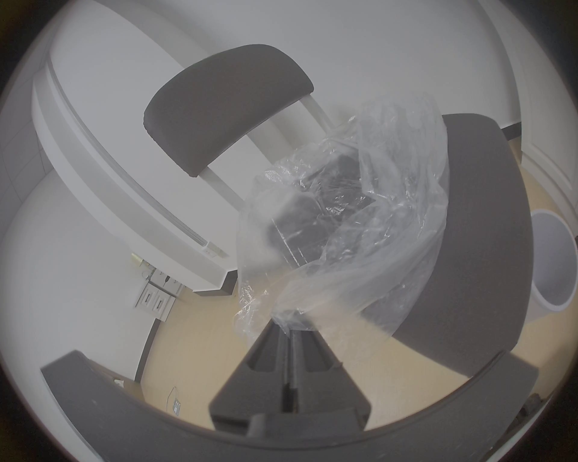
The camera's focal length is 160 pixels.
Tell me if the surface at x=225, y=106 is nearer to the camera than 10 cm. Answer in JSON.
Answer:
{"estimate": false}
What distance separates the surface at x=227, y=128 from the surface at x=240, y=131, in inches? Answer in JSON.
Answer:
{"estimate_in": 1.1}
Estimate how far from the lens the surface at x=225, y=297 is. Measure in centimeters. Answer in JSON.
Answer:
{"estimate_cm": 104.5}
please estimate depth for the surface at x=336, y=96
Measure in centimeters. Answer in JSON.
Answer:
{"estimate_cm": 46.7}
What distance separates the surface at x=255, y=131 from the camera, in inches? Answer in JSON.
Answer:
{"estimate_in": 17.0}
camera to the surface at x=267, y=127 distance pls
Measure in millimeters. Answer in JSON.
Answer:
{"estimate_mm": 519}
